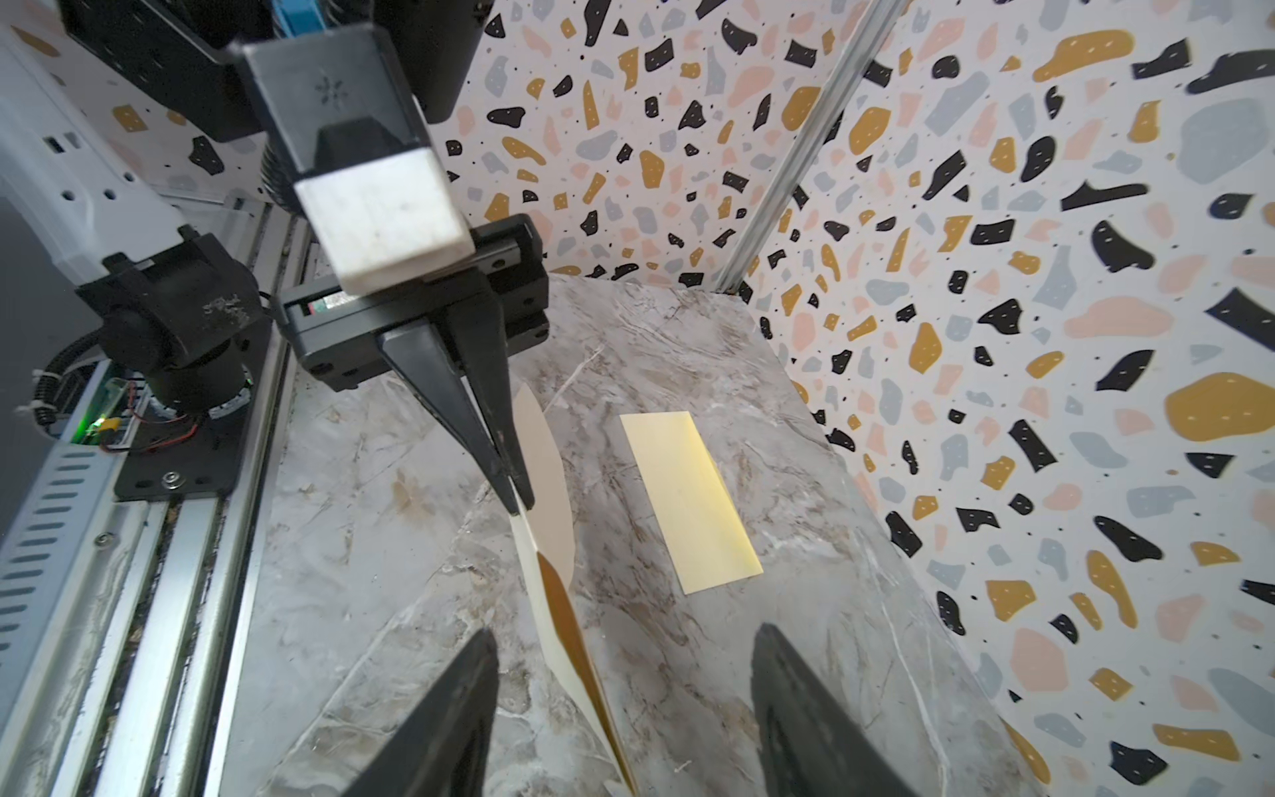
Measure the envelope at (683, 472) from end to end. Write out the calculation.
Physical span: about 21.7 cm
Edges: (662, 412), (724, 584)
Span in the image = sqrt((724 - 662)^2 + (584 - 412)^2) = 183 px
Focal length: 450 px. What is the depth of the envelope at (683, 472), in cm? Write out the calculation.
Distance from the camera = focal length * physical span / span in the image = 450 * 21.7 / 183 = 53.4 cm
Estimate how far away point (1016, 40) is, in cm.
51.6
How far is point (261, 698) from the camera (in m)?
0.30
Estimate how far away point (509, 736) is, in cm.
33.8
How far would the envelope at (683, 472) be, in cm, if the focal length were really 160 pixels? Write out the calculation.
Distance from the camera = focal length * physical span / span in the image = 160 * 21.7 / 183 = 19.0 cm
